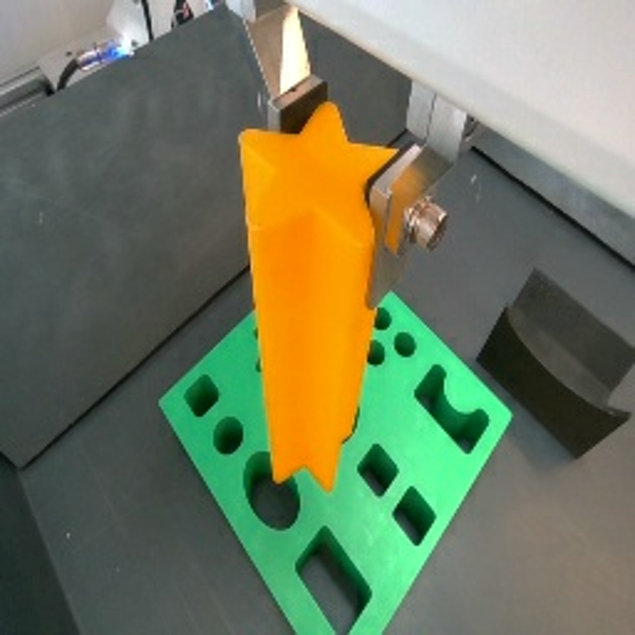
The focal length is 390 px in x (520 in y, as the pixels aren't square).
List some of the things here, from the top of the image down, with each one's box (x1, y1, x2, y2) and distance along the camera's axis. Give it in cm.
black curved block: [479, 270, 635, 456]; 42.7 cm
green board with holes: [161, 295, 511, 635]; 31.4 cm

